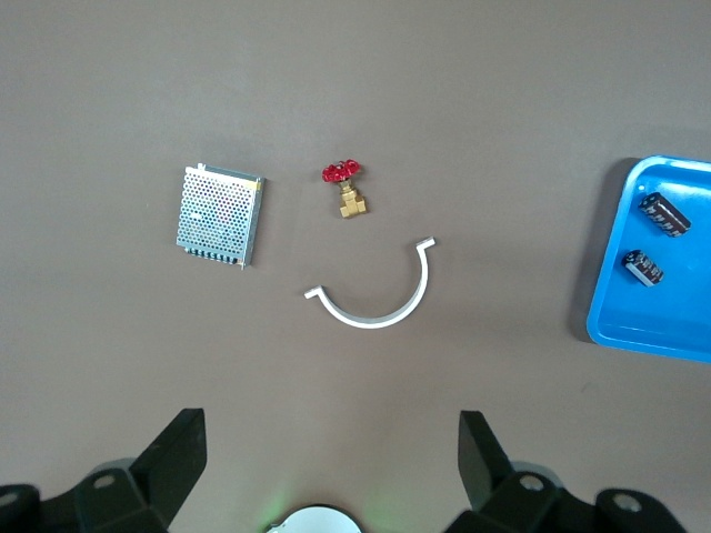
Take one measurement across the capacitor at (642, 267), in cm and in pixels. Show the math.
Real size ~ 5.4 cm
Edges: (628, 253), (657, 283)
Apparent size = sqrt((657 - 628)**2 + (283 - 253)**2) = 42 px
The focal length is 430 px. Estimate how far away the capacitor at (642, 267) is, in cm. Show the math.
Depth = focal length * real size / apparent size = 430 * 5.4 / 42 = 55.3 cm
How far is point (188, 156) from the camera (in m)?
0.609
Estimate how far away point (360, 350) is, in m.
0.655
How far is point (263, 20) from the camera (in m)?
0.567
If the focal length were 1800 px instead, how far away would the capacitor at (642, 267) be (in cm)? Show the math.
Depth = focal length * real size / apparent size = 1800 * 5.4 / 42 = 231.4 cm
